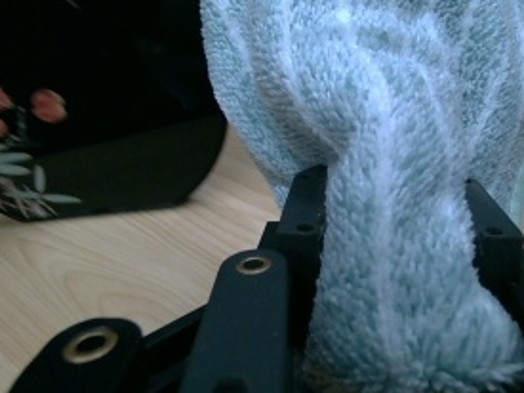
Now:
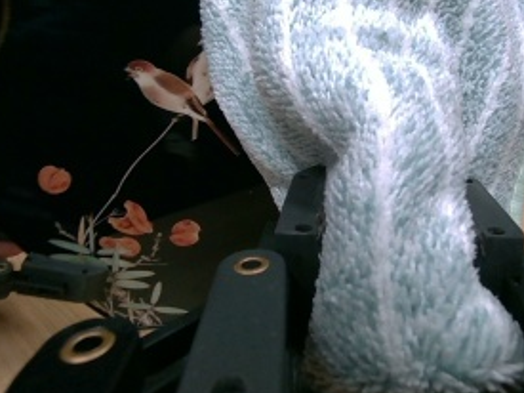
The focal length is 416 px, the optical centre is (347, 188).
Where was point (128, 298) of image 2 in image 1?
[12, 186]
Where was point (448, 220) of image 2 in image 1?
moved
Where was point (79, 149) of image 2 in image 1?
out of view
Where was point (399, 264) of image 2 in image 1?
moved
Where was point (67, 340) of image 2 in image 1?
on the gripper
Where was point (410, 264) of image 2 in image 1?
moved
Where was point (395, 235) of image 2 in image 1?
moved
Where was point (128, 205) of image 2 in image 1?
out of view
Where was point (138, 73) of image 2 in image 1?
out of view
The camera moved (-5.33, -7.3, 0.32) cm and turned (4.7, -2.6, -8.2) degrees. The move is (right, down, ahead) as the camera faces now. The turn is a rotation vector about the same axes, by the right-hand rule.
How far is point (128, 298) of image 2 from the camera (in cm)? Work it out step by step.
Match in image 1: (12, 186)
Lens distortion: small
With the camera's turn undone = (12, 186) rotated by (-4.7, 2.6, 8.2) degrees = (44, 175)
Shift in y = 175 − 298 = -123 px
Pixels from centre = 175 − 188 = -13 px
Depth = (focal length × move down − pixels from centre × move ahead) / shift = (416 × (-7.3) − (-13) × 0.32) / (-123) = (-3036.8 − (-4.16)) / (-123) = -3032.64 / (-123) = 24.7 cm
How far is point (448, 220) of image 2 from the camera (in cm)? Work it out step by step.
Match in image 1: it moved, so can't triangulate
Estimated depth ≈ 7.5 cm
